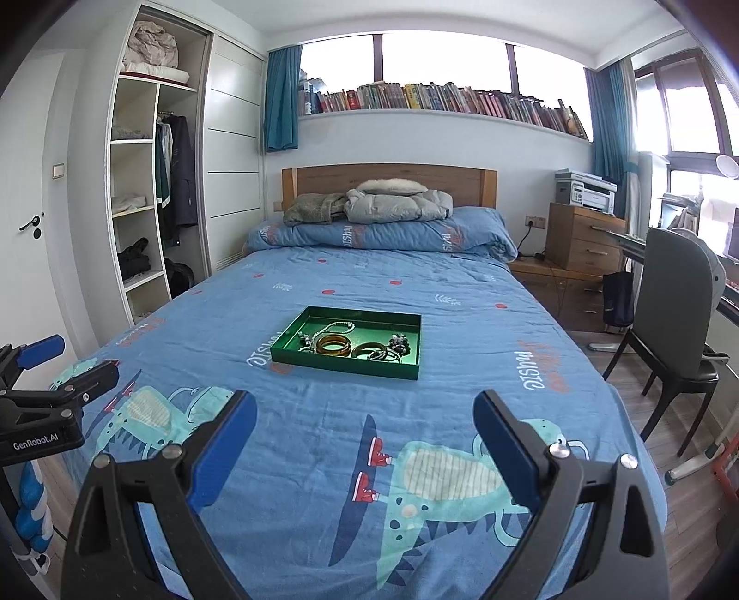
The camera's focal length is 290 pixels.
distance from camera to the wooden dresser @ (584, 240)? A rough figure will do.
139 centimeters
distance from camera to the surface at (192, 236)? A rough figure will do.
156 centimeters
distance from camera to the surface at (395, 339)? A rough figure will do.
63 centimeters
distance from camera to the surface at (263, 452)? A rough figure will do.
37 centimeters
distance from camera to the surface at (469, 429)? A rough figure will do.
40 centimeters
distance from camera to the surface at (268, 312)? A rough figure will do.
80 centimeters
